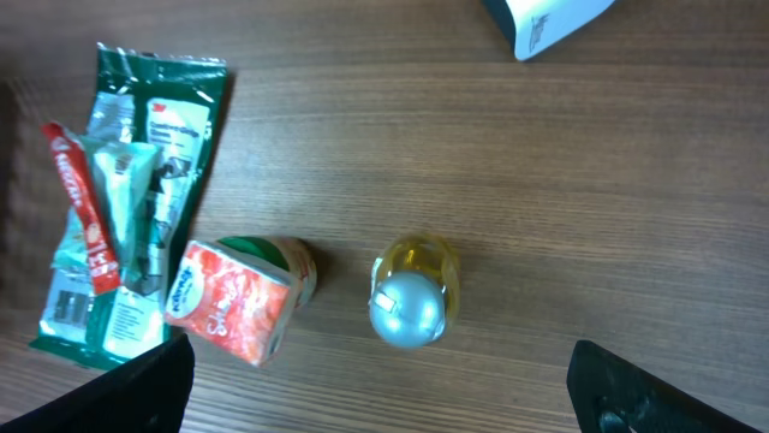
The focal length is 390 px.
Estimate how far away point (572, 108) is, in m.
0.303
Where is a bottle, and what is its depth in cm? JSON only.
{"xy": [415, 272], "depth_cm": 16.8}
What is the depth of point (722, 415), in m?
0.059
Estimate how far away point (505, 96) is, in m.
0.313
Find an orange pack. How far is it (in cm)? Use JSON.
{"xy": [233, 294], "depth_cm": 23.0}
